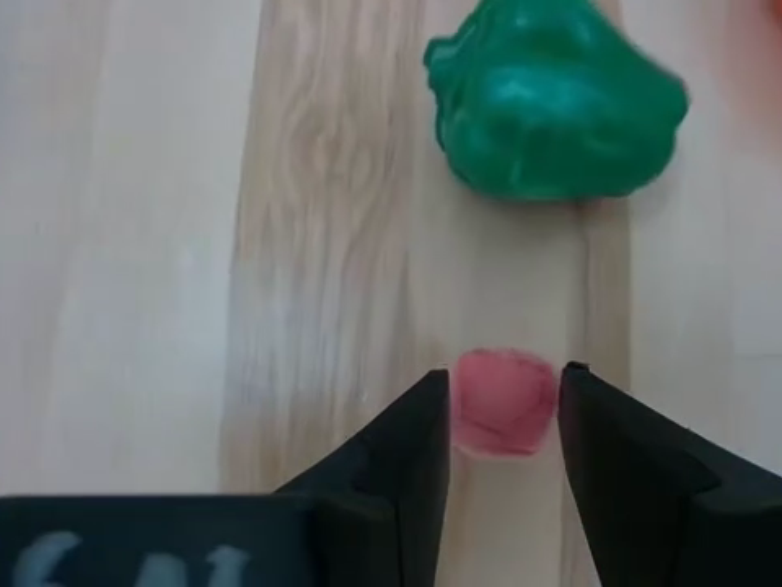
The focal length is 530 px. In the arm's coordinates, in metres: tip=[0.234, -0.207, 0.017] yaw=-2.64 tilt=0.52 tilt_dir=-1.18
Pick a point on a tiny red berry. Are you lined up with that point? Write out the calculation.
Tiny red berry: at (500, 400)
Where the gripper would land: (490, 391)
Error right in the picture ≈ 0.002 m
Error up in the picture ≈ -0.002 m
Picture right, in the arm's axes = (cos(yaw), sin(yaw)) = (cos(-2.64), sin(-2.64)) = (-0.877, -0.481)
Picture up, in the arm's axes = (-sin(yaw), cos(yaw)) = (0.481, -0.877)
Move = error right × picture right + error up × picture up = 0.002 × (-0.877, -0.481) + (-0.002) × (0.481, -0.877) = (-0.003, 0.001) m
Target = tip + move = (0.234, -0.207) + (-0.003, 0.001) = (0.231, -0.206) m
Distance to move = √((-0.003)² + 0.001²) = 0.003 m
Lined up (within 0.02 m)? 0.003 < 0.02, so yes
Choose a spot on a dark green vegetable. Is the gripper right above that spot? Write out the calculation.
Dark green vegetable: at (554, 100)
Where the gripper would land: (490, 391)
Error right in the picture ≈ 0.009 m
Error up in the picture ≈ 0.056 m
Picture right, in the arm's axes = (cos(yaw), sin(yaw)) = (cos(-2.64), sin(-2.64)) = (-0.877, -0.481)
Picture up, in the arm's axes = (-sin(yaw), cos(yaw)) = (0.481, -0.877)
Move = error right × picture right + error up × picture up = 0.009 × (-0.877, -0.481) + 0.056 × (0.481, -0.877) = (0.019, -0.053) m
Target = tip + move = (0.234, -0.207) + (0.019, -0.053) = (0.253, -0.260) m
Distance to move = √(0.019² + (-0.053)²) = 0.056 m
Lined up (within 0.02 m)? 0.056 ≥ 0.02, so no
